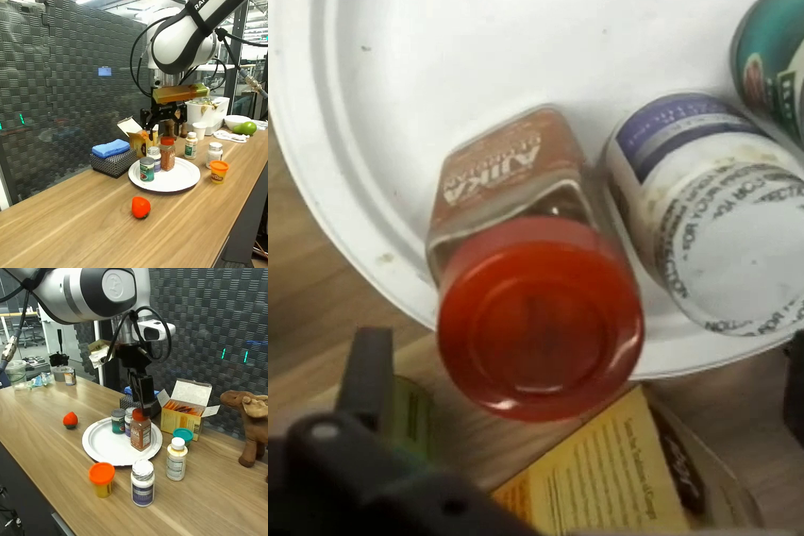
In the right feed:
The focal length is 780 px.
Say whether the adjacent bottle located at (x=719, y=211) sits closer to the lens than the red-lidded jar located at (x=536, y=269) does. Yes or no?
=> No
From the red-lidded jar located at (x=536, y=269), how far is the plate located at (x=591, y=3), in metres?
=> 0.121 metres
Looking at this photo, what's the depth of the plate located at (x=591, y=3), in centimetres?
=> 23.6 centimetres
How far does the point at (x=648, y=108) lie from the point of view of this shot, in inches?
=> 9.4 inches
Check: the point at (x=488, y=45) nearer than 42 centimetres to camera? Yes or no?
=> Yes
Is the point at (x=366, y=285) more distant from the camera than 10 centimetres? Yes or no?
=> Yes
